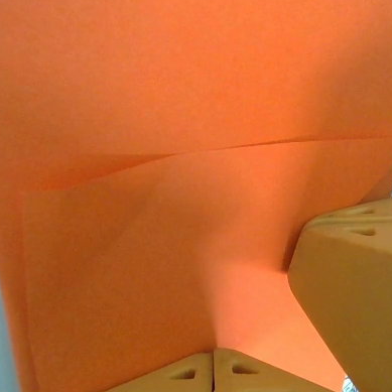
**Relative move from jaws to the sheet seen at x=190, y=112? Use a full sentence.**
The TCP reaches the sheet seen at x=190, y=112 after a tool-frame translation of 0.4 cm left, 6.0 cm up and 0.3 cm back.

